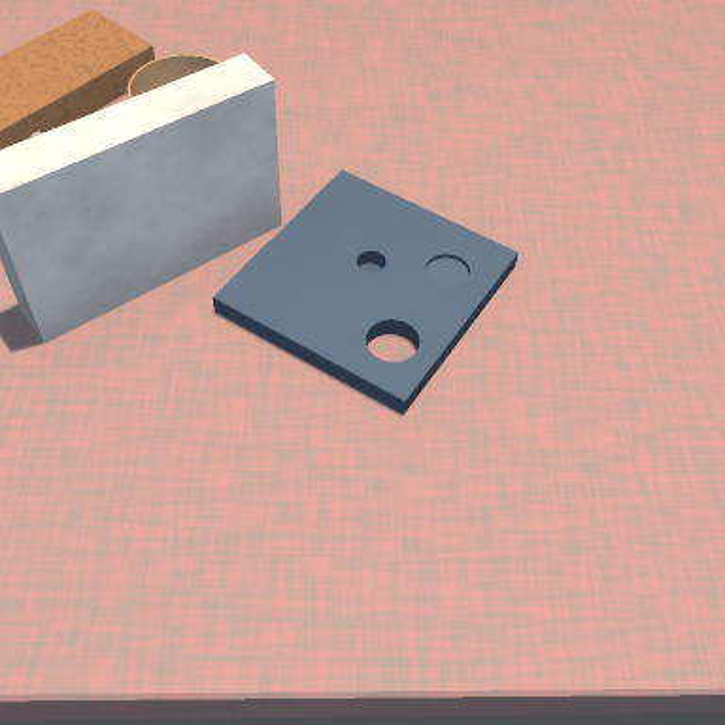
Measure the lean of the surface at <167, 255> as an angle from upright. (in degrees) 0
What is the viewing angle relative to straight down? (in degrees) 37
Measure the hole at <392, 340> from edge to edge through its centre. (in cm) 3
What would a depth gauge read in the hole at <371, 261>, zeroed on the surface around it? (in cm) 1
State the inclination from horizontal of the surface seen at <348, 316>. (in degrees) 0
